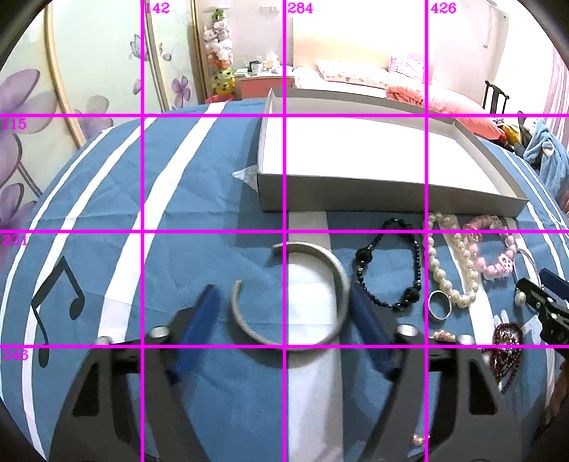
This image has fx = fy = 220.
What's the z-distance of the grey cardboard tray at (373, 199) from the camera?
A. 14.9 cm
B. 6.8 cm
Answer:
A
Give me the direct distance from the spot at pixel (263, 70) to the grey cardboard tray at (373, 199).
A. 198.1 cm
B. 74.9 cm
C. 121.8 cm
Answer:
A
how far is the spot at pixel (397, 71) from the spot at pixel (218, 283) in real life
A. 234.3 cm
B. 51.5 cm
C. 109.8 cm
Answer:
A
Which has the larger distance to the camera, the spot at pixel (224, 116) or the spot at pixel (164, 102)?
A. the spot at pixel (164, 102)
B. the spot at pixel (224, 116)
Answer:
A
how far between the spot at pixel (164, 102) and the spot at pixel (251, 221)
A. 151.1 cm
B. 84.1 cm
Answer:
A
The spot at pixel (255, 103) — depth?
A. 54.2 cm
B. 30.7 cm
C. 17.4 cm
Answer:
B
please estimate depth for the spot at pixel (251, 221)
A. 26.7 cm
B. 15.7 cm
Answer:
B
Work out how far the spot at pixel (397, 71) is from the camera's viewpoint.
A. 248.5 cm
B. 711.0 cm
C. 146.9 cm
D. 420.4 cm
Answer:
C
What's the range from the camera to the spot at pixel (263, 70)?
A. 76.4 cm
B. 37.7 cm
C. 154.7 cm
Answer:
C
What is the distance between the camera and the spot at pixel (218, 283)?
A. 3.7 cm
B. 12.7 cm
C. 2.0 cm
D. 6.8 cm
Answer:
B
